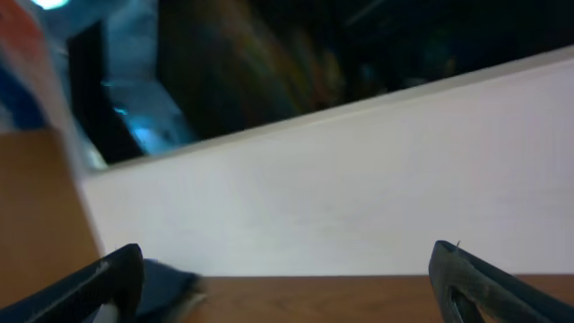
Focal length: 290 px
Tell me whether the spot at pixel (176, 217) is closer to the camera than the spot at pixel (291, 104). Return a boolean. False
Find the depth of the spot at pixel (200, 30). 70.5cm
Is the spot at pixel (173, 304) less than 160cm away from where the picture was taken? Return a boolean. True
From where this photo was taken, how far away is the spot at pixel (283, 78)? 66.1cm
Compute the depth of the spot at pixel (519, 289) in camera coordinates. 6.3cm
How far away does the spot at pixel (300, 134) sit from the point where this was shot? 62.1cm
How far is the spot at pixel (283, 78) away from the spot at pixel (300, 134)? 14.1cm
